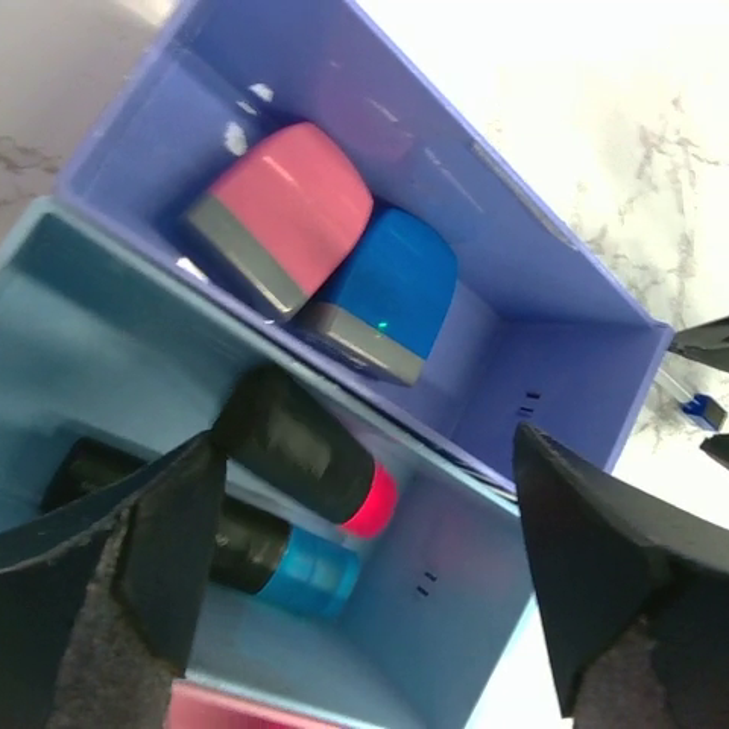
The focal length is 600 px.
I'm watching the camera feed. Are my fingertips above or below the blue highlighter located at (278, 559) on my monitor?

above

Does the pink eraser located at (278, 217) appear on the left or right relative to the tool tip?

left

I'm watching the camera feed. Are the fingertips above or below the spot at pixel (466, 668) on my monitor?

above

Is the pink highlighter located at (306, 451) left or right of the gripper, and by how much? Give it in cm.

left by 1.8 centimetres

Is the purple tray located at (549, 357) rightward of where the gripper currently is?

yep

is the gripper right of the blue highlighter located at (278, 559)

yep

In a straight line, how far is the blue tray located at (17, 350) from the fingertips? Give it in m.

0.104 metres

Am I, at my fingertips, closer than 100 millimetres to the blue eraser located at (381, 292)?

yep

